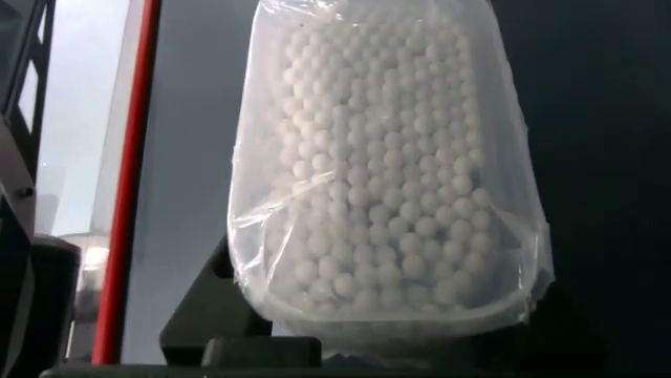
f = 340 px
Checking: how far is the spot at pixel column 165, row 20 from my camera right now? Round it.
About 21 centimetres.

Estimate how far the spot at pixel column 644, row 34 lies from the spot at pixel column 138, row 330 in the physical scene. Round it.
The distance is about 27 centimetres.

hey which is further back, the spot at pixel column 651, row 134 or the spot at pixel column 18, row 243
That's the spot at pixel column 18, row 243.

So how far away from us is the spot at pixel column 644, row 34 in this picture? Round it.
Roughly 17 centimetres from the viewpoint.

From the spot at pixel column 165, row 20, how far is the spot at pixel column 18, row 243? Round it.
It comes to 26 centimetres.

